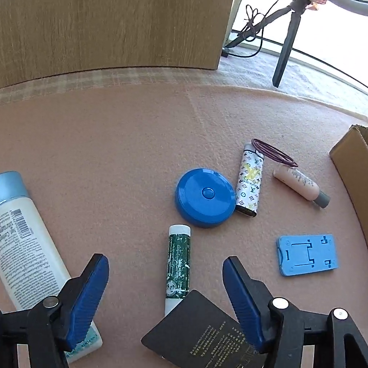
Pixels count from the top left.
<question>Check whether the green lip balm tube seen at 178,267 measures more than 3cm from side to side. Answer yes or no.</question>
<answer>no</answer>
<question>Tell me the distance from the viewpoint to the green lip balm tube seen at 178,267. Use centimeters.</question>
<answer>It's roughly 14.2cm from the lens.</answer>
